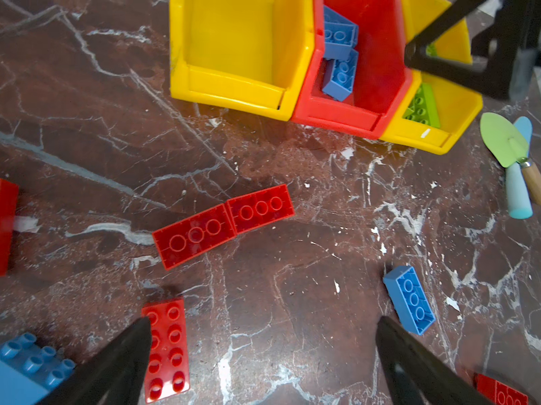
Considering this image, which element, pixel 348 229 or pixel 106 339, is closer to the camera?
pixel 106 339

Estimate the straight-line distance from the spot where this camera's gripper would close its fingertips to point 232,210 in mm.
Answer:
130

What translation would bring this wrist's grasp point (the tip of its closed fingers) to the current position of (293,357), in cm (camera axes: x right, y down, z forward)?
(2.7, 9.5, 13.5)

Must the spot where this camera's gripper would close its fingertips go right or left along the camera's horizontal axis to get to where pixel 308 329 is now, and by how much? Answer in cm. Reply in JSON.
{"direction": "right", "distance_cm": 4.4}

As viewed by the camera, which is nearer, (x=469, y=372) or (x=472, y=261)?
(x=469, y=372)

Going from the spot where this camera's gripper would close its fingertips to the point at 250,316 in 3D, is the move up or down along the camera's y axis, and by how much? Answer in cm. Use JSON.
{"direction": "down", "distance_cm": 5.3}

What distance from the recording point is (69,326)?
0.171 m

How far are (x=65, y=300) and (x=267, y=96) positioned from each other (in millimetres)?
238

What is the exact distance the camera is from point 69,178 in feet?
0.614

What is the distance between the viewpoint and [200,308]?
0.206 meters

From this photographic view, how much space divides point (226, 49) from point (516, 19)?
239mm

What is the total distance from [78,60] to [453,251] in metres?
0.504

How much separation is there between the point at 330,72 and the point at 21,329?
37.1cm

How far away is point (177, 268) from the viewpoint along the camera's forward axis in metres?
0.205

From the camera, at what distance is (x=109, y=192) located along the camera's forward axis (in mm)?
196

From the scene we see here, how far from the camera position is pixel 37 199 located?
0.177 m

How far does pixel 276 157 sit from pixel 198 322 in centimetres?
17.6

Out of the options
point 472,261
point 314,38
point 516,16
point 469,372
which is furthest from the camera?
point 472,261

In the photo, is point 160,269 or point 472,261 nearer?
point 160,269

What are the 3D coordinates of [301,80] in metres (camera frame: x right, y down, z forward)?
(0.029, -0.110, 0.219)

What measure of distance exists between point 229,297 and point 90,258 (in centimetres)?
12.2

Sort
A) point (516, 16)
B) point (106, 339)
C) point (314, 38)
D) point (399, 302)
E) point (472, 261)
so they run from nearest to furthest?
point (516, 16), point (106, 339), point (314, 38), point (399, 302), point (472, 261)

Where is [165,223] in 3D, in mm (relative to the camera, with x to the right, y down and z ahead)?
(-97, 19, 208)

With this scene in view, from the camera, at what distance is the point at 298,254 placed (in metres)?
0.251

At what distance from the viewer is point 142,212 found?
20.3 cm

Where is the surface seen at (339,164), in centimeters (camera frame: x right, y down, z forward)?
(8.8, -4.5, 29.4)

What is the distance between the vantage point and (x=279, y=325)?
0.230m
